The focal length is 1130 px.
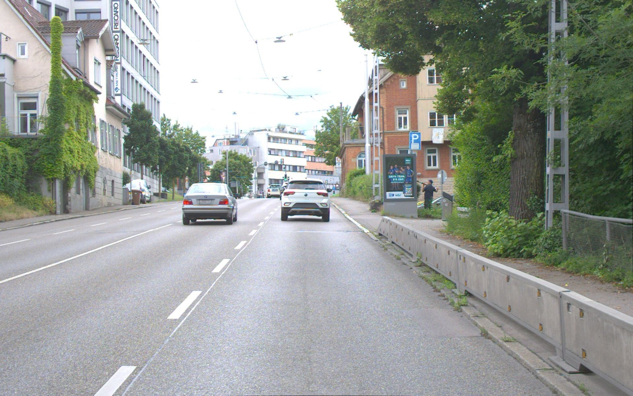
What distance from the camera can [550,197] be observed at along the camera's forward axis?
20.7 meters

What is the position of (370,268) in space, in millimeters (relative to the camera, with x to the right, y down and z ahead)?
(969, 1272, 19450)

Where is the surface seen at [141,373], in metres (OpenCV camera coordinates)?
(-1.35, 1.38, 8.79)

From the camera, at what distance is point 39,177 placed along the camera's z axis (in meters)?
53.6

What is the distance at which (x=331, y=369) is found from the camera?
9.05m

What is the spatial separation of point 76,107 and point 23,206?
8.17m

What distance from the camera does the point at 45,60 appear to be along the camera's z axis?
58.6m

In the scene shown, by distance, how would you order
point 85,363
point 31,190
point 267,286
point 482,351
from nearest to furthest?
point 85,363, point 482,351, point 267,286, point 31,190

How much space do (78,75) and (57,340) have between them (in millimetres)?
49589

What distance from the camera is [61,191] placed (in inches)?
2114

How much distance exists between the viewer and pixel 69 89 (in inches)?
2118

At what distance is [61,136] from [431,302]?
4195 cm

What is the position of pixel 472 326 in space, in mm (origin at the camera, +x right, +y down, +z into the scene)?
(1656, 1377, 11823)

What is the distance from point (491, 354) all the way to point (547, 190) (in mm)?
11191

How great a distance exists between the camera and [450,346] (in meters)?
10.5

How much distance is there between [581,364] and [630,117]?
8232 mm

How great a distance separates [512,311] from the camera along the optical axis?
1151cm

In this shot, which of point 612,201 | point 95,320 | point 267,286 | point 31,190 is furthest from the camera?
point 31,190

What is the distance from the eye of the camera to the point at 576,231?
18.4 metres

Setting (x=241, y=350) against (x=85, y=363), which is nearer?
(x=85, y=363)

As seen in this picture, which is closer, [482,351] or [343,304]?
[482,351]

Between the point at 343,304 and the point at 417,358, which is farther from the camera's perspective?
the point at 343,304

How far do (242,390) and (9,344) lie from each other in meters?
3.13
